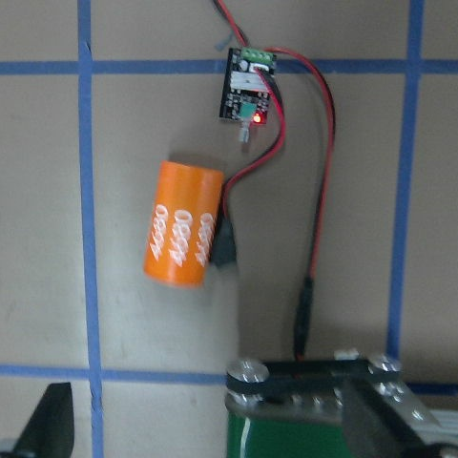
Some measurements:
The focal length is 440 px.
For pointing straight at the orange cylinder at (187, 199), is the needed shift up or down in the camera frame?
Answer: up
